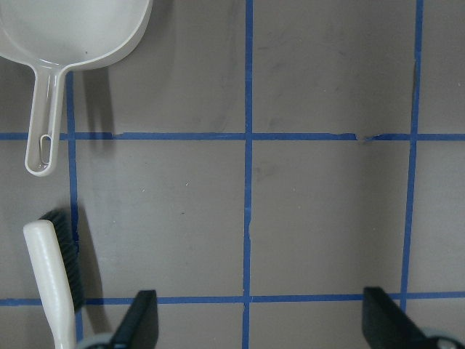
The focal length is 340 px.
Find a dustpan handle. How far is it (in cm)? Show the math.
Location: (47, 99)
Endpoints: (31, 120), (59, 123)
Size in the image = sqrt((59 - 31)**2 + (123 - 120)**2) = 28 px
Real size ~ 3.1 cm
Depth = focal length * real size / size in the image = 340 * 3.1 / 28 = 37.6 cm
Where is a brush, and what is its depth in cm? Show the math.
Location: (52, 249)
Endpoints: (38, 286), (79, 275)
Size in the image = sqrt((79 - 38)**2 + (286 - 275)**2) = 42 px
Real size ~ 5.5 cm
Depth = focal length * real size / size in the image = 340 * 5.5 / 42 = 44.5 cm
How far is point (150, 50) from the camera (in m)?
0.452
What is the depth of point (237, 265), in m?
0.489
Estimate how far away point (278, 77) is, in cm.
46.1
